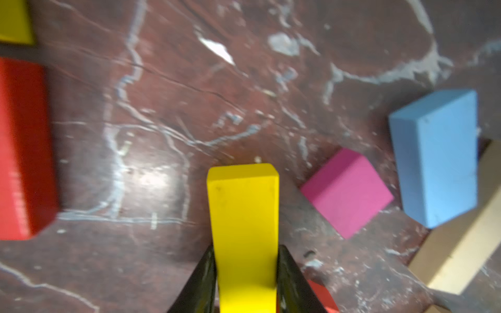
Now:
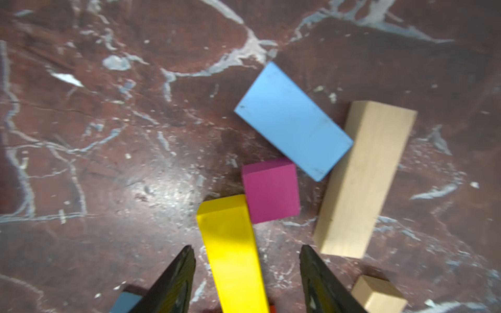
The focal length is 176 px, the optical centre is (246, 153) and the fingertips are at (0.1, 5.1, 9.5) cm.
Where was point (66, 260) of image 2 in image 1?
[142, 273]
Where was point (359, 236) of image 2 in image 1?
[466, 275]
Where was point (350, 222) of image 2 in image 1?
[465, 261]
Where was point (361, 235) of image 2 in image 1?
[468, 274]
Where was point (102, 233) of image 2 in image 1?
[197, 245]
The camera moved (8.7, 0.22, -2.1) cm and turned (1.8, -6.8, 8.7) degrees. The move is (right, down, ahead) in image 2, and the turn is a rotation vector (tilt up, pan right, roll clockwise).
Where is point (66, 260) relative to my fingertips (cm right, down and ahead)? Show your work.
Same point in image 1: (142, 273)
Lens distortion: small
Without the rotation = (142, 273) rotated by (-1.8, 6.8, -8.7) degrees = (185, 287)
Parallax in x = 185 - 66 = 119 px
Pixels from centre = 185 - 246 = -61 px
Depth = (focal length × move right - pixels from centre × move ahead) / parallax = (176 × 8.7 - (-61) × (-2.1)) / 119 = (1531.2 - 128.1) / 119 = 1403.1 / 119 = 11.8 cm
Right of the camera ≈ -12.1 cm
Down from the camera ≈ 6.7 cm
From the fingertips = (right, down, depth) - fingertips = (-12.1, 6.7, 11.8) - (0.1, 5.1, 9.5) = (-12.2, 1.6, 2.3) cm
Would the fingertips close on that exact spot? no
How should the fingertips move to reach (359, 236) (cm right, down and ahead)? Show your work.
Same point in image 1: (466, 275)
Lens distortion: small
Without the rotation = (466, 275) rotated by (-1.8, 6.8, -8.7) degrees = (557, 264)
Parallax in x = 557 - 359 = 198 px
Pixels from centre = 557 - 246 = 311 px
Depth = (focal length × move right - pixels from centre × move ahead) / parallax = (176 × 8.7 - 311 × (-2.1)) / 198 = (1531.2 - (-653.1)) / 198 = 2184.3 / 198 = 11.0 cm
Right of the camera ≈ 7.1 cm
Down from the camera ≈ 4.8 cm
From the fingertips = (right, down, depth) - fingertips = (7.1, 4.8, 11.0) - (0.1, 5.1, 9.5) = (7.0, -0.3, 1.5) cm
Would the fingertips close on that exact spot? no
